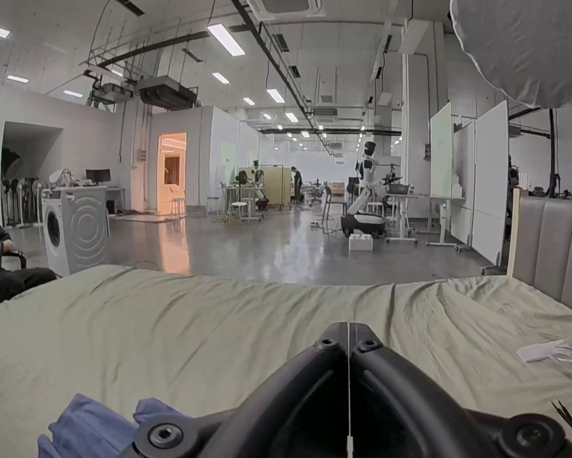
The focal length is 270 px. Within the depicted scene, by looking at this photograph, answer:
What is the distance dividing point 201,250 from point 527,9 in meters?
4.054

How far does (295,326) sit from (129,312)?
0.528 m

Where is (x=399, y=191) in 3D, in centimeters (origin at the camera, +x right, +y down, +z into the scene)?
(175.5, -58.1, 385.7)

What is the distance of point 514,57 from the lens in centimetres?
63.7

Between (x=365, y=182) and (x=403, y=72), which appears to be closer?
(x=365, y=182)

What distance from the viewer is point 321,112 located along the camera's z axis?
748.3 centimetres

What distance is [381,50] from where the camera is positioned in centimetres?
529.6

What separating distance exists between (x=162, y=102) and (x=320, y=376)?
8154 millimetres

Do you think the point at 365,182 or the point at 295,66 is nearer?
the point at 365,182

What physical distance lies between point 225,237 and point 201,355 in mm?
4114

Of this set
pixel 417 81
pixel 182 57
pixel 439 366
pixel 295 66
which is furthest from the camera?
pixel 295 66

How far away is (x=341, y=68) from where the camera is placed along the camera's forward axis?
6.770 m

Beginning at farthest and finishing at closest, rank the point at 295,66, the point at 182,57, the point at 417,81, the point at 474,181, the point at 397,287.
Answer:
1. the point at 295,66
2. the point at 182,57
3. the point at 417,81
4. the point at 474,181
5. the point at 397,287

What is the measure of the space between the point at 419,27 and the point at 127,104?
777.1 cm

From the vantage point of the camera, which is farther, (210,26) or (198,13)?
(198,13)

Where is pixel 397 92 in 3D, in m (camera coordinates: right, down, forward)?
(2.887, -3.753, 6.144)

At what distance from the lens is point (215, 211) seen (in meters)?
7.161

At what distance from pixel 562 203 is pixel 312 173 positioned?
7.042 metres

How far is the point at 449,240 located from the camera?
3513 millimetres

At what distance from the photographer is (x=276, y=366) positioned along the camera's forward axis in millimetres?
530

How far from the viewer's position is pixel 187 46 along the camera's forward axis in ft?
19.487

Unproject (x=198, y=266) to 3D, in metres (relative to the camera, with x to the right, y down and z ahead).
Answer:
(-1.022, 0.427, 2.994)

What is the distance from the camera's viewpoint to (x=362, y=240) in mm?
3357
